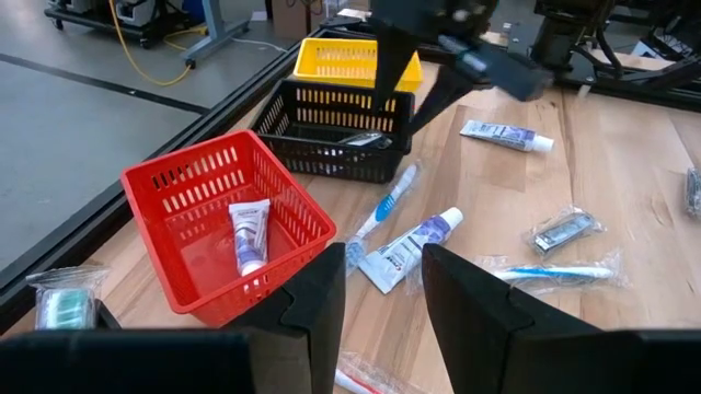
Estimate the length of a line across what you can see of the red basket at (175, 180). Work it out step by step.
Actual size: about 11.2 cm
Edges: (150, 257), (304, 191)
Size in the image = sqrt((304 - 150)^2 + (257 - 191)^2) = 168 px
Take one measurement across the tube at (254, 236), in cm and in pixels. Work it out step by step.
Actual size: about 2.6 cm
Edges: (234, 240), (267, 235)
Size in the image = sqrt((267 - 234)^2 + (240 - 235)^2) = 33 px
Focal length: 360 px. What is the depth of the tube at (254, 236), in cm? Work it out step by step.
Depth = focal length * actual size / size in the image = 360 * 2.6 / 33 = 28.4 cm
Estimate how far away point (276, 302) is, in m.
0.070
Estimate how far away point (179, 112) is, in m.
1.975
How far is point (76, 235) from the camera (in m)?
0.281
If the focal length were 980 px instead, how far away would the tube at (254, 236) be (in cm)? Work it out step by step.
Depth = focal length * actual size / size in the image = 980 * 2.6 / 33 = 77.2 cm
